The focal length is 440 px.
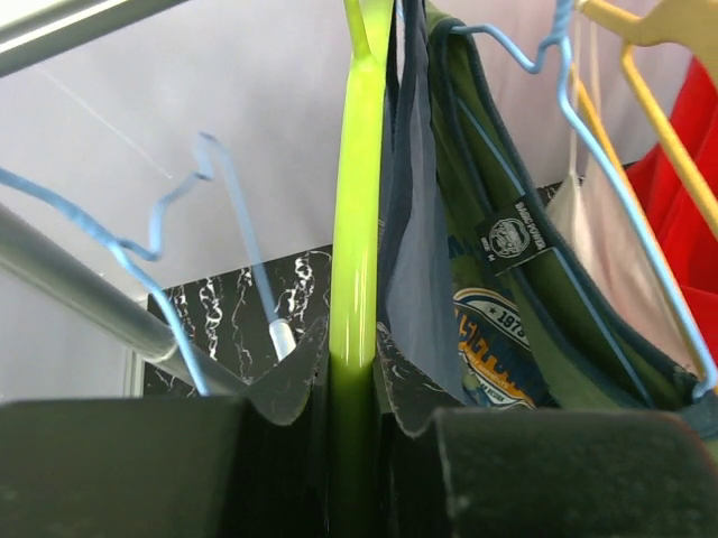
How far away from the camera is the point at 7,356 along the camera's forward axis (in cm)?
52.2

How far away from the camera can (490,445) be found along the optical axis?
3.3cm

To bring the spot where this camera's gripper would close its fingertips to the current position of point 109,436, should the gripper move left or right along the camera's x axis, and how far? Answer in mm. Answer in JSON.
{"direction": "left", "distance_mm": 17}

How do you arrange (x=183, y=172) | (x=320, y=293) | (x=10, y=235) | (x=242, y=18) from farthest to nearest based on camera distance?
(x=320, y=293)
(x=183, y=172)
(x=242, y=18)
(x=10, y=235)

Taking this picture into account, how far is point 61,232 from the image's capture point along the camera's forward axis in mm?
565

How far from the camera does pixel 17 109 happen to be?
40.8 cm

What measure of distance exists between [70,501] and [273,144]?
0.51 metres

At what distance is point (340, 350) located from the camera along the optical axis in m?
0.11

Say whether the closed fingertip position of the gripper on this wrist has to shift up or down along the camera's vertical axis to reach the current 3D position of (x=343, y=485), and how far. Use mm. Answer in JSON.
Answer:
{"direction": "down", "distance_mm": 30}

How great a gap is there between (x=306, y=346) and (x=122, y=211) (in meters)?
0.54

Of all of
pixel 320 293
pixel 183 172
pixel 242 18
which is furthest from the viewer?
pixel 320 293

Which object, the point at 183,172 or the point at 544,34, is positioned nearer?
the point at 544,34

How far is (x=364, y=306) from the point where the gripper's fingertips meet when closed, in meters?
0.04

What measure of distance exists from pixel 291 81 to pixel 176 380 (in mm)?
463

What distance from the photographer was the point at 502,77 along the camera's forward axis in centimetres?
48.6

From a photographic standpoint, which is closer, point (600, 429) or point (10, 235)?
point (600, 429)

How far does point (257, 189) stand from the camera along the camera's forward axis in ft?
1.87

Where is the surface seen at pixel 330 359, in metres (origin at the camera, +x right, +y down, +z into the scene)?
(-0.007, 0.021, 0.108)

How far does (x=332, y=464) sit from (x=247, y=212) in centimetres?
53.5

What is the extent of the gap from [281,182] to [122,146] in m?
0.18

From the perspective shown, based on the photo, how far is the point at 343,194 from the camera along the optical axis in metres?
0.12

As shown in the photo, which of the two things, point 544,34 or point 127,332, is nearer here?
point 127,332

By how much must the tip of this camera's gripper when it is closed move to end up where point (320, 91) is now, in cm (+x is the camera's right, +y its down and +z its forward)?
(-4.0, -21.0, 30.7)

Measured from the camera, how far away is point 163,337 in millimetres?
247

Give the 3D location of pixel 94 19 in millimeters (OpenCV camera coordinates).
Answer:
(-68, -65, 111)

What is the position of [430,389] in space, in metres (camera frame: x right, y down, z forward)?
(0.014, 0.024, 0.091)

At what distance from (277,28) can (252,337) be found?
0.43 m
